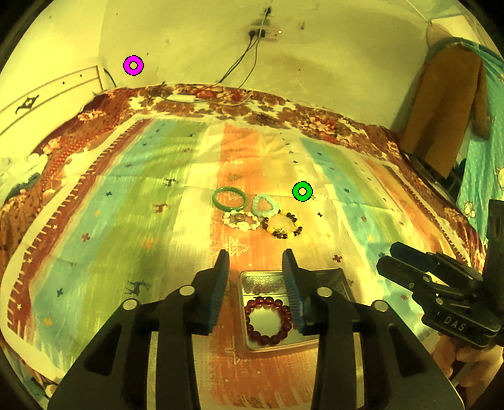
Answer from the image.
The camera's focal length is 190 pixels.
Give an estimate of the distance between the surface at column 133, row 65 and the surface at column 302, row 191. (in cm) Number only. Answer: 116.6
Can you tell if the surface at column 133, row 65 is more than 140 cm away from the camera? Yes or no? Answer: No
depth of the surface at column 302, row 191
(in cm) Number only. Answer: 46.8
